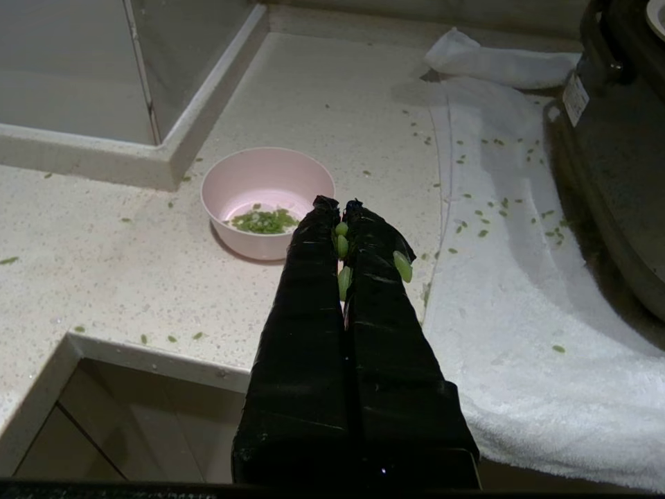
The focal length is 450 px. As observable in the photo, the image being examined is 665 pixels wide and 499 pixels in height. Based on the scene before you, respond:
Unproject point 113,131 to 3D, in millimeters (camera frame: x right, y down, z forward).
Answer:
(-208, -113, 412)

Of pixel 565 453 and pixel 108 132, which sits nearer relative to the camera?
pixel 565 453

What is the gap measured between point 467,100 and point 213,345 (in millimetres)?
457

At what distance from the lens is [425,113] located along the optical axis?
58.1cm

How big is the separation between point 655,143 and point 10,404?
0.49 m

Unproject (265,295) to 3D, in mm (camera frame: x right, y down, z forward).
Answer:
(-56, 39, 371)

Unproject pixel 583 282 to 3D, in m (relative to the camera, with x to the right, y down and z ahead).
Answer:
(0.217, 0.029, 0.410)

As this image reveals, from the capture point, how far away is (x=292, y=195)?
441 millimetres

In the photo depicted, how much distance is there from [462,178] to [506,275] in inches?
5.21

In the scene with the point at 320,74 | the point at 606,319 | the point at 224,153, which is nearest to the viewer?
the point at 606,319

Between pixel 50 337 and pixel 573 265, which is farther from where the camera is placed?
pixel 573 265

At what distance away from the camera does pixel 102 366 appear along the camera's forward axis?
1.266 feet

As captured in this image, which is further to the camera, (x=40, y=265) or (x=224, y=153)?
(x=224, y=153)

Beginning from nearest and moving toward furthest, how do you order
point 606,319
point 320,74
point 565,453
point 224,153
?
point 565,453 → point 606,319 → point 224,153 → point 320,74

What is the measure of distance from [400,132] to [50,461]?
0.49m

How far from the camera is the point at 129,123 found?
1.326ft

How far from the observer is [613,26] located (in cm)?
40.3

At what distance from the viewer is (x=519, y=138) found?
1.803ft

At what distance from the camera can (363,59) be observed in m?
0.67

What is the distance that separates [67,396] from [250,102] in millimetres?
393

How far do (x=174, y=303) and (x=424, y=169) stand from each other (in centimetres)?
30.3

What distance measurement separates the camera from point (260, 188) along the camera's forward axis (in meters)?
0.44

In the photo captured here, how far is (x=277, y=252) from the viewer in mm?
378
